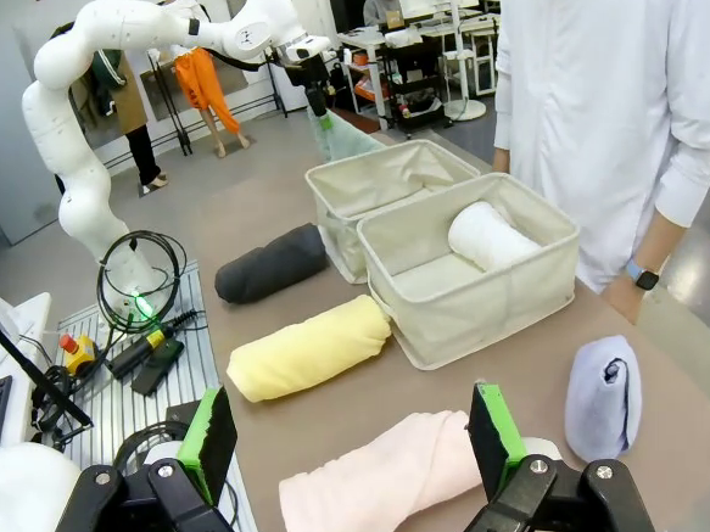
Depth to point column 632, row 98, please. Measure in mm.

505 millimetres

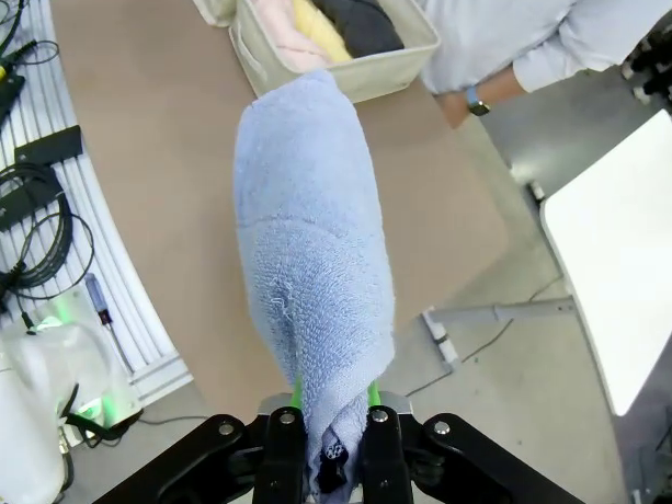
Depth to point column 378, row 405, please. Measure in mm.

108 millimetres

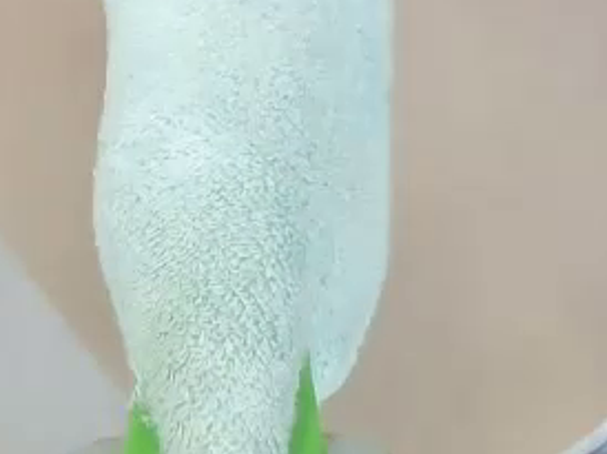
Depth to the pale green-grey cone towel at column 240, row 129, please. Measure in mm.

145 millimetres

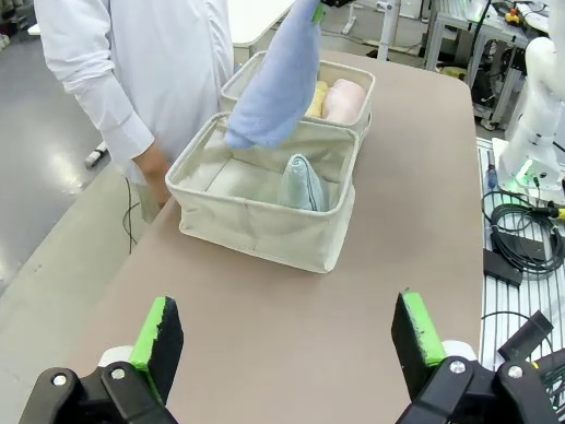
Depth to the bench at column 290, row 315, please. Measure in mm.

584 millimetres

